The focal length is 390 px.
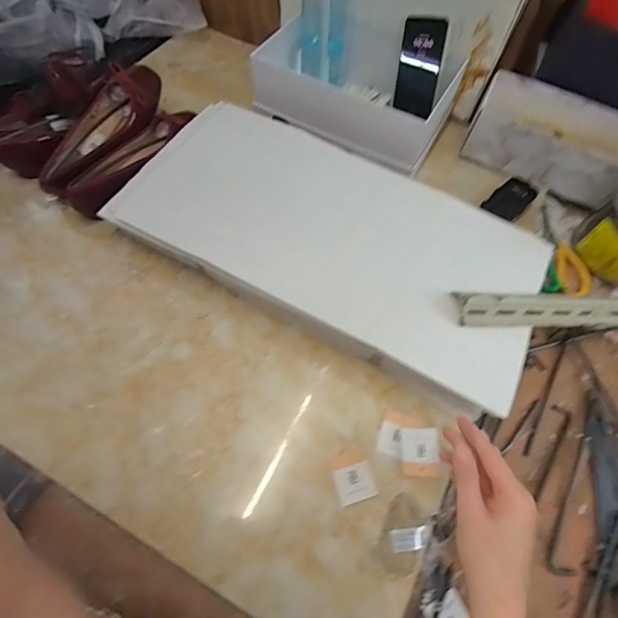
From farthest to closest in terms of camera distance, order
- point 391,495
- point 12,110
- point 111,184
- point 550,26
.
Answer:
point 550,26 → point 12,110 → point 111,184 → point 391,495

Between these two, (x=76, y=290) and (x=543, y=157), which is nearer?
(x=76, y=290)

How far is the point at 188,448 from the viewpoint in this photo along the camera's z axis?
0.460 meters

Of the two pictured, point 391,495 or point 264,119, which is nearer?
point 391,495

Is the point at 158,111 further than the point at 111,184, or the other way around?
the point at 158,111

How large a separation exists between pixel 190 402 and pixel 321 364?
164 millimetres

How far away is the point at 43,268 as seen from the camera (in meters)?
0.575

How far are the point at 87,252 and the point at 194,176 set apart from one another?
0.643 ft

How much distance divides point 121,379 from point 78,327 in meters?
0.098

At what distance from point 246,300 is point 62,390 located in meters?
0.242

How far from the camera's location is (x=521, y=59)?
0.705 m

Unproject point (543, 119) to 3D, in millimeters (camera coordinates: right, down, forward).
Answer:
(399, -322, 643)

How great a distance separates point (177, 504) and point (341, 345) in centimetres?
25.2

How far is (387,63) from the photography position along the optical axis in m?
0.665

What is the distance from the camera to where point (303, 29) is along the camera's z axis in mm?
646

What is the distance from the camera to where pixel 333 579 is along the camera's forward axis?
1.338 ft

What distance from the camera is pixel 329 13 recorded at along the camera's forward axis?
619 millimetres

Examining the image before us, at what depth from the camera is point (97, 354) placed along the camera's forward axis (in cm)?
51.2

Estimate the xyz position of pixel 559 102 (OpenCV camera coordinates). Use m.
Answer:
(0.413, -0.339, 0.621)

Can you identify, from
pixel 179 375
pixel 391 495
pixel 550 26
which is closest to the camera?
pixel 391 495

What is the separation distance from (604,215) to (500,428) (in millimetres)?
353

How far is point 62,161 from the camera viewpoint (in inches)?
22.49

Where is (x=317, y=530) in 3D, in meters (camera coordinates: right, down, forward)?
(0.010, 0.235, 0.425)
